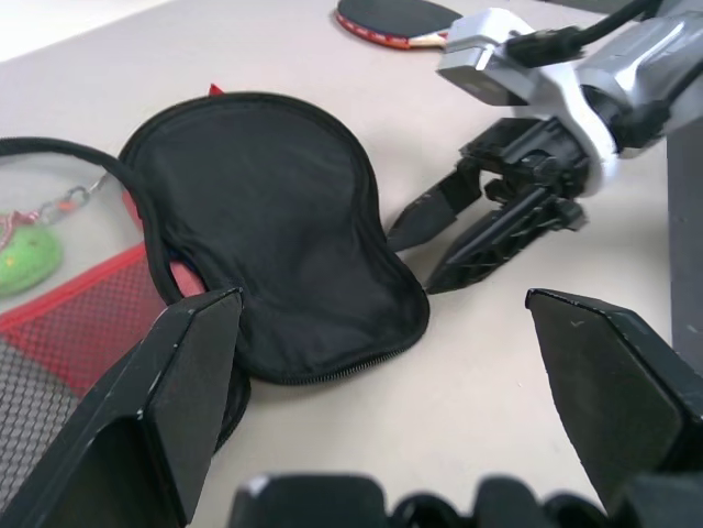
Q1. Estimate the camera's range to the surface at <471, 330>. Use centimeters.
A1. Roughly 25.6 centimeters.

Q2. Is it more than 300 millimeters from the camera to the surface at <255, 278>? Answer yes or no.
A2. No.

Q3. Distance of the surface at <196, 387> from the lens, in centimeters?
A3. 7.3 centimeters.

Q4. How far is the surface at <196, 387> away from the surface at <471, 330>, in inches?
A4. About 8.2 inches apart.

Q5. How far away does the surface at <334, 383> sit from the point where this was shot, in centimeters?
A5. That's 23.4 centimeters.

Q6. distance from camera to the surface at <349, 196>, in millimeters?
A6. It's about 304 millimeters away.

